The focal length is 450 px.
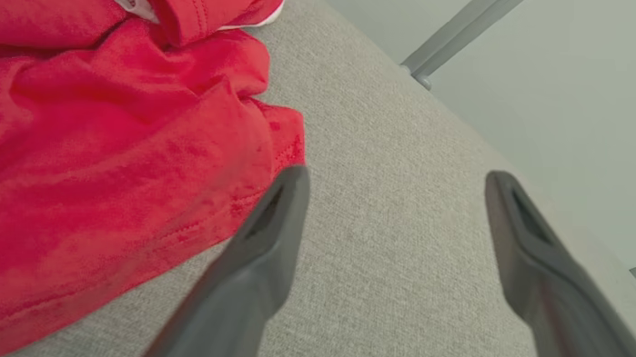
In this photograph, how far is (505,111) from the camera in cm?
79.3

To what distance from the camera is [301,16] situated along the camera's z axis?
334 millimetres

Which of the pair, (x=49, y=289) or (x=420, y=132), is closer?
(x=49, y=289)

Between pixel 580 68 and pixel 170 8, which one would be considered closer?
pixel 170 8

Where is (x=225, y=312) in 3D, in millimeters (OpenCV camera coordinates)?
(-14, 21, 72)

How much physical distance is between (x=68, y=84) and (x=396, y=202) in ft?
0.604

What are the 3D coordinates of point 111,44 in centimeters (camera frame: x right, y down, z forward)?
(-7.8, -5.2, 17.9)

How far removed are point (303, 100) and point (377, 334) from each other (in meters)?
0.141

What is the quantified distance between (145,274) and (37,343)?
35 millimetres

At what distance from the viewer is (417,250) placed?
267mm

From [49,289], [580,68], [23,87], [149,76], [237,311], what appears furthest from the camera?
[580,68]

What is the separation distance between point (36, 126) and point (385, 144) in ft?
0.671

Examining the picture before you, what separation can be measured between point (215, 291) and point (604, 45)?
0.815 meters

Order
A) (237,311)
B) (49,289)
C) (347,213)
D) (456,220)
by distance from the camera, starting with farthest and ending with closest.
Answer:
(456,220)
(347,213)
(49,289)
(237,311)

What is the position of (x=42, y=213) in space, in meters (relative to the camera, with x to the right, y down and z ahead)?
(-0.080, 0.010, 0.140)

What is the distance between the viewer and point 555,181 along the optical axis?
2.970ft

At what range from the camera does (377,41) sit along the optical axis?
2.343 feet

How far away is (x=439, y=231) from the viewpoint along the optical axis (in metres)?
0.292

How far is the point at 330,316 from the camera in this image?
20.7 cm

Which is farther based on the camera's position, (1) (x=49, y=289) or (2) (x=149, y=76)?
(2) (x=149, y=76)

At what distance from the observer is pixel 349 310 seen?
21.5 cm

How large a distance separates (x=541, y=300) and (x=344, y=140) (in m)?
0.215

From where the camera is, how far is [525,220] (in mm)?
82
